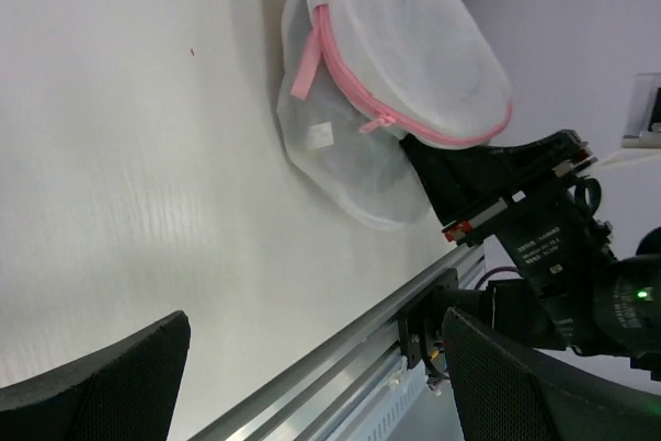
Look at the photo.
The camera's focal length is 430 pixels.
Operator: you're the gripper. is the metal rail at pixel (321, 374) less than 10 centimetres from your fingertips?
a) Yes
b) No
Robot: b
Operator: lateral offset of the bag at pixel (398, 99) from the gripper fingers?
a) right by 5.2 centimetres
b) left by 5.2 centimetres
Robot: a
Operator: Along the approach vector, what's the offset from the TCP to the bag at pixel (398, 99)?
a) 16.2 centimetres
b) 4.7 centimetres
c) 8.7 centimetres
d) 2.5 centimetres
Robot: a
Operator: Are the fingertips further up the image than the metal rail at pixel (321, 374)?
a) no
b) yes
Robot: b
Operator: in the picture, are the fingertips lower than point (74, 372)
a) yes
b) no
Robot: b
